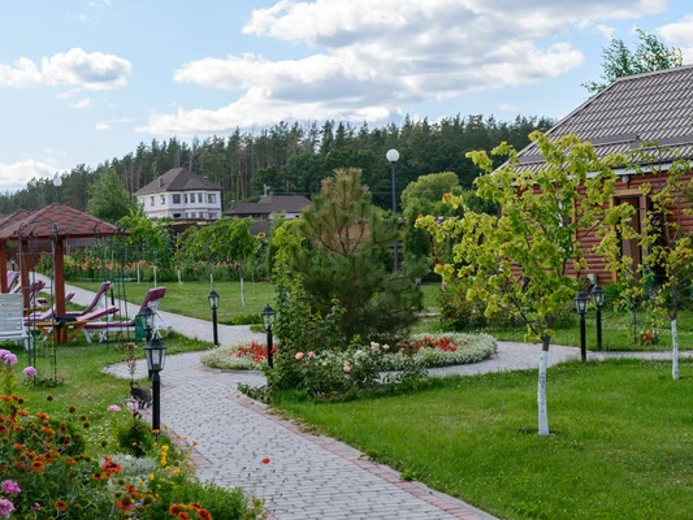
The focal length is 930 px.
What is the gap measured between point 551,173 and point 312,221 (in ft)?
21.1

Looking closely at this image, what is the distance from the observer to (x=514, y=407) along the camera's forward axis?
1011 centimetres

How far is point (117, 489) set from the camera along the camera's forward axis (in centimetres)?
506

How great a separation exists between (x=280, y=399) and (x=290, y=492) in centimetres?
398

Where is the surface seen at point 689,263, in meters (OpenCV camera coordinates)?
(4.49, 0.04, 12.06)

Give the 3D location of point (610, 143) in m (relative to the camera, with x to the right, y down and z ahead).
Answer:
(6.67, -2.94, 23.31)

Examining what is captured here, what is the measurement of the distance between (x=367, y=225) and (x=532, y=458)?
7055mm

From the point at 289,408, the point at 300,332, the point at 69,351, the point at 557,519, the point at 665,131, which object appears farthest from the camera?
the point at 665,131

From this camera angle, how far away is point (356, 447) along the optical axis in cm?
856

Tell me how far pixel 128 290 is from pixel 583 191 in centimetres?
1902

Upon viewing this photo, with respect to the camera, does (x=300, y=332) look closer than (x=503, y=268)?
No

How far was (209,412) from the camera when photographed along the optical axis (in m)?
10.5

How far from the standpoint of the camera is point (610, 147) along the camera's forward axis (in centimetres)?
2323

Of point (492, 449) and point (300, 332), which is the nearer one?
point (492, 449)

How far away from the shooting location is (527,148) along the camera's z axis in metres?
25.6

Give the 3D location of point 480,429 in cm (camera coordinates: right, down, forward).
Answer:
(130, 164, 893)

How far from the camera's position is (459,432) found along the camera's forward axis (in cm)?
886

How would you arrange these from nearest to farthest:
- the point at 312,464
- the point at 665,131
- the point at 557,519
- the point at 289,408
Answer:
1. the point at 557,519
2. the point at 312,464
3. the point at 289,408
4. the point at 665,131

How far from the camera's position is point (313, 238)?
573 inches

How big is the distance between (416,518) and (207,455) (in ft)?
8.84

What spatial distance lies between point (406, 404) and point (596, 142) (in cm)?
1527

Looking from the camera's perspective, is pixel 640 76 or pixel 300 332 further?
pixel 640 76

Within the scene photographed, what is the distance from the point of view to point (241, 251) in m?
29.1
